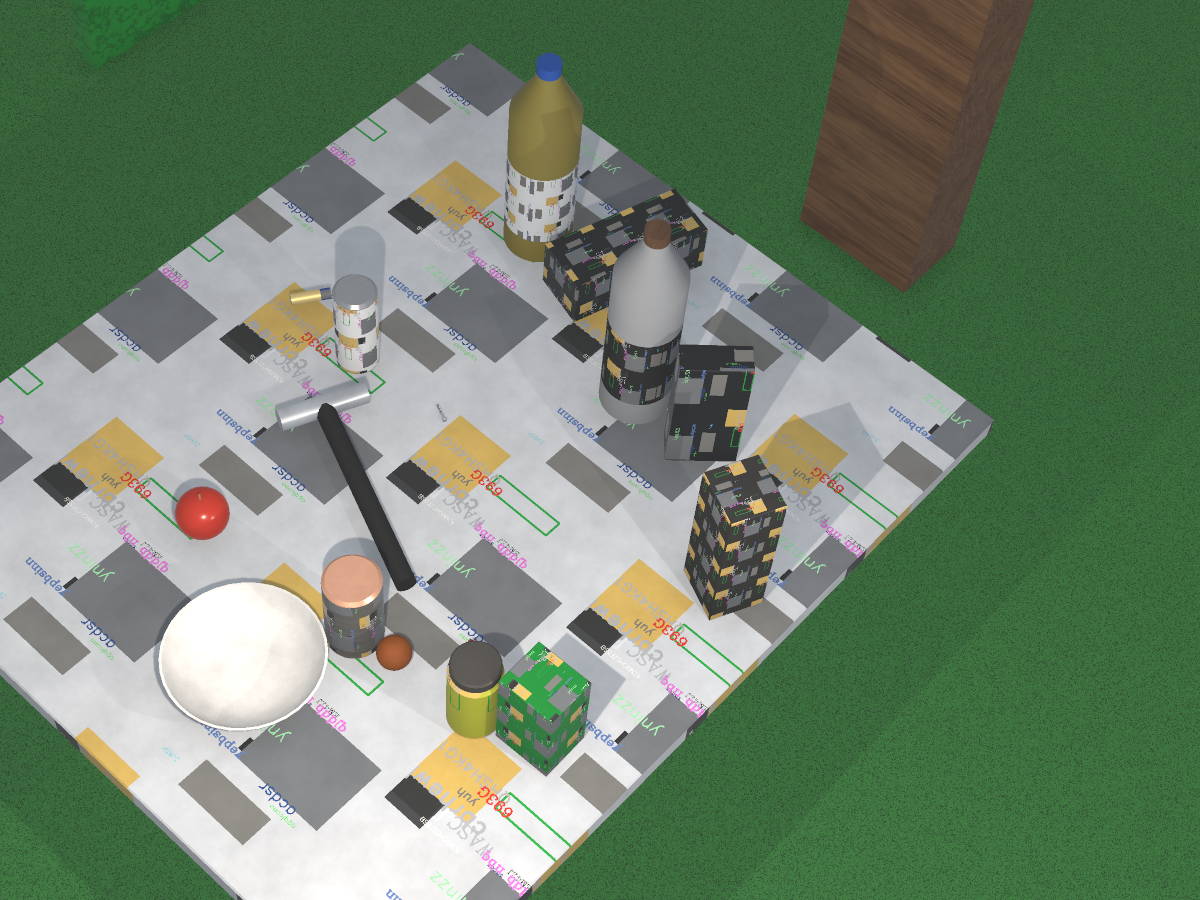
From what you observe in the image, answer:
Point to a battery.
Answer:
(310,296)

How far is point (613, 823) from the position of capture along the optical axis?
3.218 metres

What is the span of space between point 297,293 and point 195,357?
14.9cm

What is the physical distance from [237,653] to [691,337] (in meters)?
0.693

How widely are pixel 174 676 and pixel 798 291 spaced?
3.033 feet

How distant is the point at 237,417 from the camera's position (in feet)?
8.128

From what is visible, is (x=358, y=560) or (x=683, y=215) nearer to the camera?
(x=358, y=560)

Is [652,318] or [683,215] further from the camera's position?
[683,215]

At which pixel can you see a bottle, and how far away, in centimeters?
(542, 161), 248.3 centimeters

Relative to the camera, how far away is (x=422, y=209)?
2.675 metres

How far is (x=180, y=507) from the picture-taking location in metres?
2.346

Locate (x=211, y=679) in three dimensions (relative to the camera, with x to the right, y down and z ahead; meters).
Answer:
(-0.424, 0.251, 2.278)

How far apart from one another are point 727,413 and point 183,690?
68.6 centimetres

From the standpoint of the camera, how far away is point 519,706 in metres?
2.169

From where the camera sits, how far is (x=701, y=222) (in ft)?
8.532

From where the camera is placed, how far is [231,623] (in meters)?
2.311

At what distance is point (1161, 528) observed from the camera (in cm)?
359.2

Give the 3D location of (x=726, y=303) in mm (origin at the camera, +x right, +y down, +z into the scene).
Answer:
(159, -184, 2624)

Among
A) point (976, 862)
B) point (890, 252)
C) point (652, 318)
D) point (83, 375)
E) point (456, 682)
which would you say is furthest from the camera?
point (890, 252)
